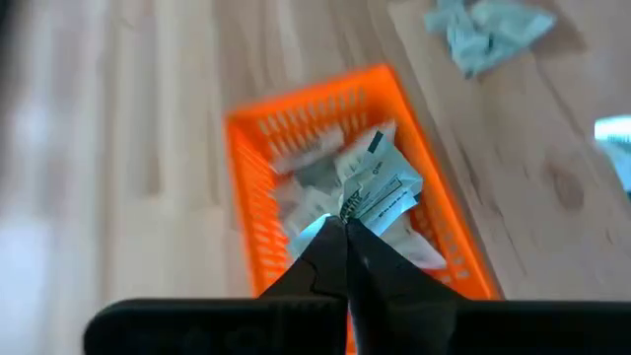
[request] if the hand moves 8.8 centimetres straight ahead, does it still fall short of the orange bin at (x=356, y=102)
[reply] Yep.
[request] The gripper should point straight at the orange bin. How far must it move in each in-plane direction? Don't use digits.
[reply] Right: two centimetres, then up: three centimetres.
